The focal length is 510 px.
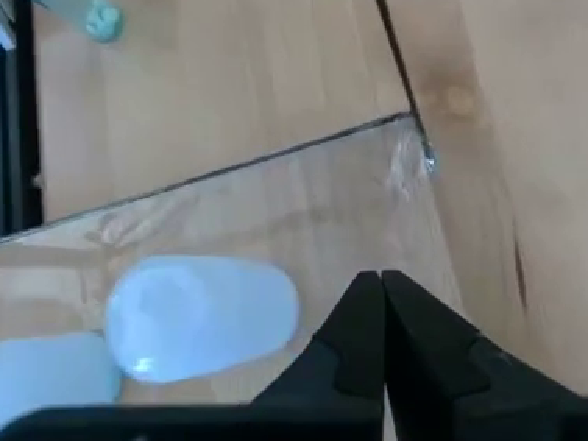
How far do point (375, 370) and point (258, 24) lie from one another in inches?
8.75

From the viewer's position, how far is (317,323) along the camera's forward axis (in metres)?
0.175

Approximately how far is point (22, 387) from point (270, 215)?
94 mm

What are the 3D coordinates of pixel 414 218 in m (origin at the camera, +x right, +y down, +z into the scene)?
(0.041, -0.001, 0.168)

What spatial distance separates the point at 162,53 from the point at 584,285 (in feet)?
0.750

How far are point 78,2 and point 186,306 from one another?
20.1cm

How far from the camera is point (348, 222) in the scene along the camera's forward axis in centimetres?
17.6

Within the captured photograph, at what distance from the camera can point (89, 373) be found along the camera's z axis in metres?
0.187

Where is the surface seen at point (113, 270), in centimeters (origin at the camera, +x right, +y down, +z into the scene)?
(-7.1, 2.0, 20.8)

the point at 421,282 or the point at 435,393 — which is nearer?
the point at 435,393

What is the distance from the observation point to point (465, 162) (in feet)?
0.676

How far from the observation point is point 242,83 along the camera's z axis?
25.1 centimetres

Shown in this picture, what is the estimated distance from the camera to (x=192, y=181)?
7.88 inches

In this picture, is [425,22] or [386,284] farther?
[425,22]

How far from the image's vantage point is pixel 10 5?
30.9cm

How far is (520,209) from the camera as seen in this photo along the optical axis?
7.70 inches

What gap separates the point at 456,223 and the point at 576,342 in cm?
6.3

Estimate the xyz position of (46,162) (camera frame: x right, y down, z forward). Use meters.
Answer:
(-0.136, -0.032, 0.291)

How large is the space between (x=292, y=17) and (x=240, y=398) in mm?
174

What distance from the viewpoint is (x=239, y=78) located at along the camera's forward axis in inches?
9.90

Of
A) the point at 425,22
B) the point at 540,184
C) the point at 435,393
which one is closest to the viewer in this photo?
the point at 435,393

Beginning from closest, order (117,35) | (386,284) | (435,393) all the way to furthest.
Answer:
(435,393) → (386,284) → (117,35)
